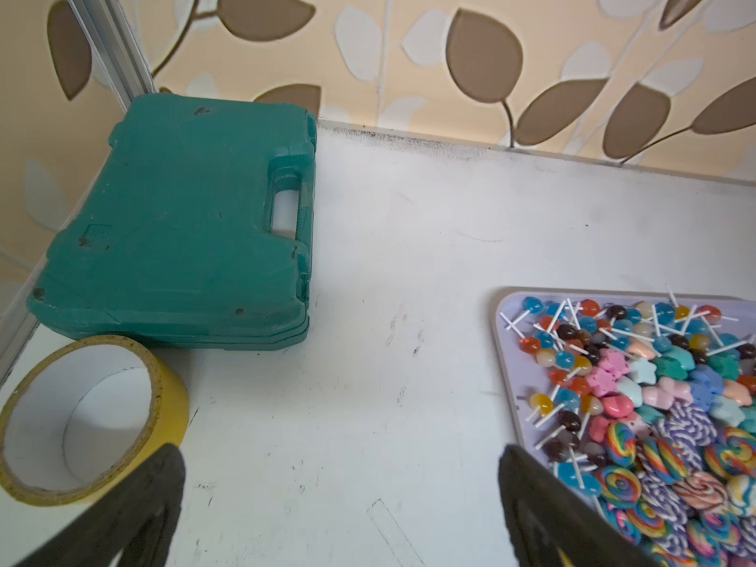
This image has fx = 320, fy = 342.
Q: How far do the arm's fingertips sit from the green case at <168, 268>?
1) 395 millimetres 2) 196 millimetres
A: 2
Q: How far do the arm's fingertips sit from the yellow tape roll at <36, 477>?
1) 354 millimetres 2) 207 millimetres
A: 2
